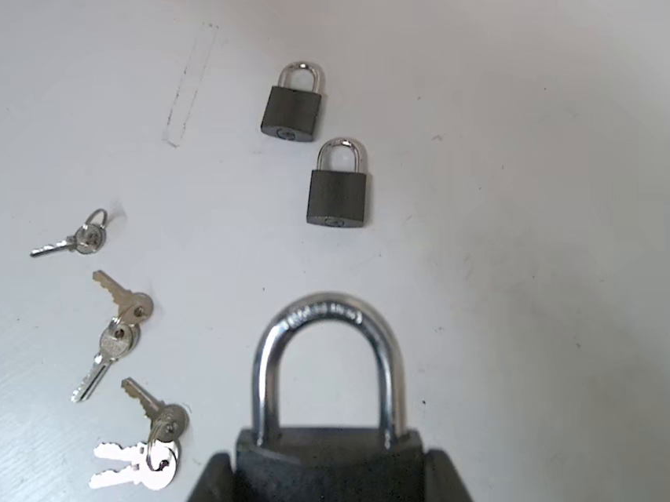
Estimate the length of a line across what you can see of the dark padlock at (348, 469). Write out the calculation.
Physical span ≈ 3.0 cm
Edges: (236, 469), (422, 469)
Span in pixels = 422 − 236 = 186 px
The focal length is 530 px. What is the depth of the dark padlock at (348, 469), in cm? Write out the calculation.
Depth = focal length × physical span ÷ span in pixels = 530 × 3.0 ÷ 186 = 8.5 cm
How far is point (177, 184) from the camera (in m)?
0.309
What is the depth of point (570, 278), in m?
0.285
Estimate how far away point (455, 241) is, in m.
0.294
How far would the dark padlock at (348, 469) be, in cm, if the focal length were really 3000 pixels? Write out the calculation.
Depth = focal length × physical span ÷ span in pixels = 3000 × 3.0 ÷ 186 = 48.4 cm
